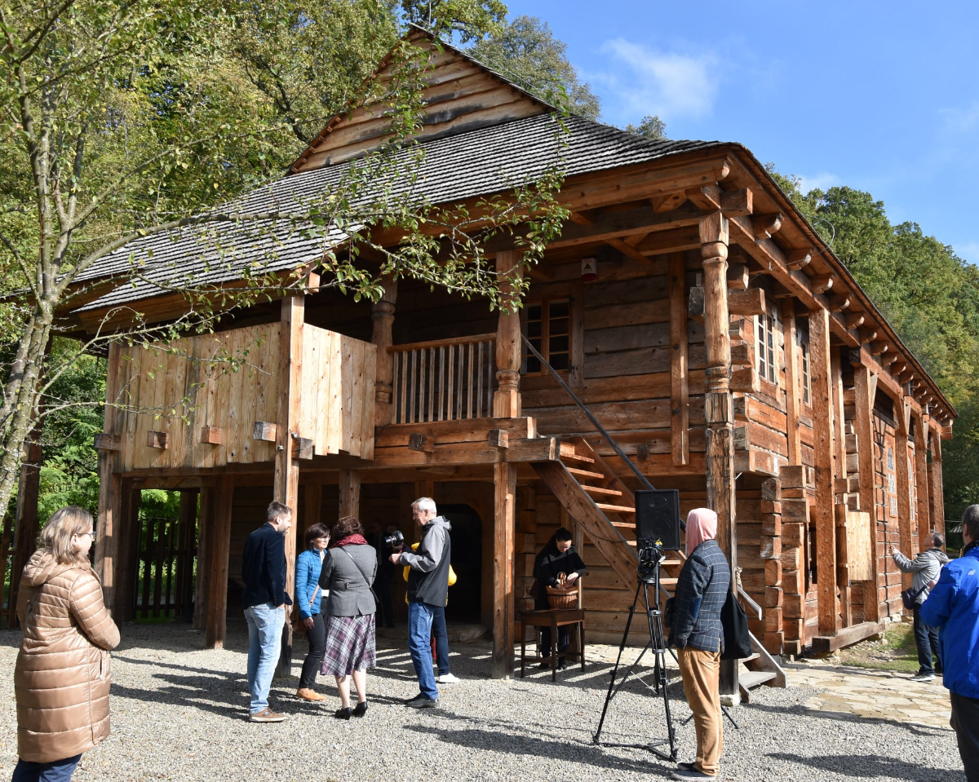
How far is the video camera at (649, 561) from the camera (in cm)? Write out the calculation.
Edges: (650, 539), (649, 583)
Physical size ≈ 33.5 cm
Size in pixels = √((650 - 649)² + (583 - 539)²) = 44 px
Focal length ≈ 870 px
Distance from the camera = focal length × physical size / size in pixels = 870 × 33.5 / 44 = 662.4 cm
